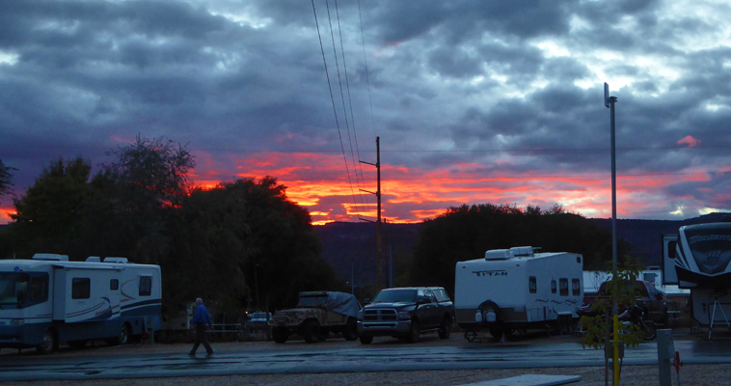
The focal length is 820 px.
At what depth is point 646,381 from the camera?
13211 millimetres

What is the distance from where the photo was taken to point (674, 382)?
508 inches

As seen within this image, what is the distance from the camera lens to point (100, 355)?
2522 centimetres

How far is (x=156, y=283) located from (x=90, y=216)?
10734 millimetres

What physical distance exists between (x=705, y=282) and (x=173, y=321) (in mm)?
25907

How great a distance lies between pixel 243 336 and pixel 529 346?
756 inches

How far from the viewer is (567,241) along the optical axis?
239 feet

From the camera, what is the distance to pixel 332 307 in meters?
30.6

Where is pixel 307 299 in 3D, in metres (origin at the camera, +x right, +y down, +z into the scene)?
(-2.18, 3.98, 30.61)

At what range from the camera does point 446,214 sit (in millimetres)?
77125

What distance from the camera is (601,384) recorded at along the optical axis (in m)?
12.6

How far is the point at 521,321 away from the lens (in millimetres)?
26000

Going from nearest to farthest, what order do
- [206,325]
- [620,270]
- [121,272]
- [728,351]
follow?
1. [620,270]
2. [728,351]
3. [206,325]
4. [121,272]

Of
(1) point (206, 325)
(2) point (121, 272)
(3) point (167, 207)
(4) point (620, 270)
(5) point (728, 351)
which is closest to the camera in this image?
(4) point (620, 270)

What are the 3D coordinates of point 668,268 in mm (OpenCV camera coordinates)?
(10574, 2639, 28562)

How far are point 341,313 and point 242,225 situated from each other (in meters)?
16.7

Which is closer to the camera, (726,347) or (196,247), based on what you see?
(726,347)

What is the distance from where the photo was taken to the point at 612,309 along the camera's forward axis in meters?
10.1

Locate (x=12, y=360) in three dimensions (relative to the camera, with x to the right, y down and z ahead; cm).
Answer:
(-1025, 485, 2377)

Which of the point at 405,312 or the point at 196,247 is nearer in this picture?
the point at 405,312

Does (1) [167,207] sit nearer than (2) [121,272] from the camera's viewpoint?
No

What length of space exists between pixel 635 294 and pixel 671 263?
19.8 metres

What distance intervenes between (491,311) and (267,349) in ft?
23.7
